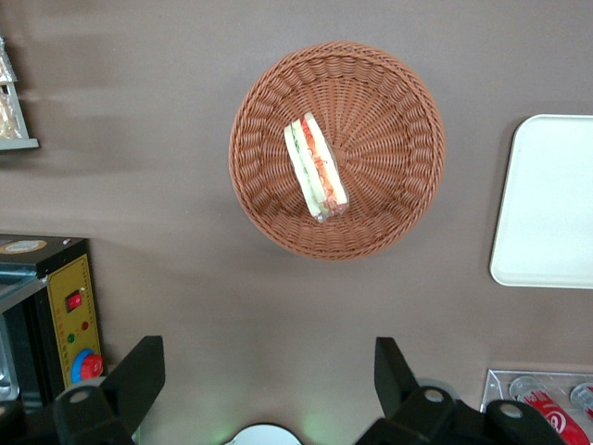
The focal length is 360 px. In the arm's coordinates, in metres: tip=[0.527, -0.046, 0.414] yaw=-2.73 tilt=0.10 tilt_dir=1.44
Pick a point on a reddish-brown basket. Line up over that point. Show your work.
Reddish-brown basket: at (375, 111)
Going straight down, the gripper lands at: (302, 196)
Offset right in the picture: about 0.103 m
Offset up in the picture: about 0.122 m
Picture right, in the arm's axes = (cos(yaw), sin(yaw)) = (cos(-2.73), sin(-2.73)) = (-0.916, -0.400)
Picture up, in the arm's axes = (-sin(yaw), cos(yaw)) = (0.400, -0.916)
Move = offset right * picture right + offset up * picture up = 0.103 * (-0.916, -0.400) + 0.122 * (0.400, -0.916) = (-0.046, -0.153) m
New position = tip + move = (0.527, -0.046) + (-0.046, -0.153) = (0.481, -0.199) m
Length of the move = sqrt((-0.046)^2 + (-0.153)^2) = 0.160 m
Already lined up (within 0.02 m)? 0.160 >= 0.02, so no
